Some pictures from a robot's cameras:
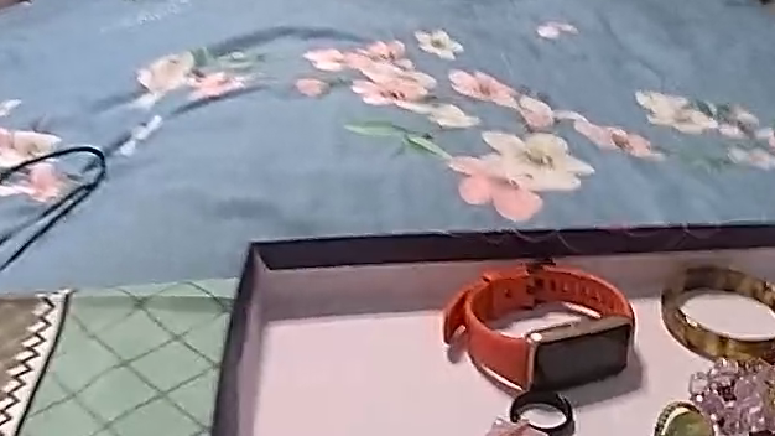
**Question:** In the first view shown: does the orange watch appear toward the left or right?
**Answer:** right

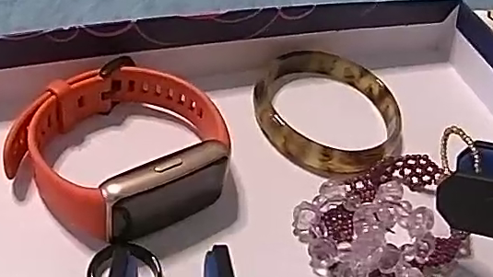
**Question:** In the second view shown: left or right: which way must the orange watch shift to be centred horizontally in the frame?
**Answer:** right

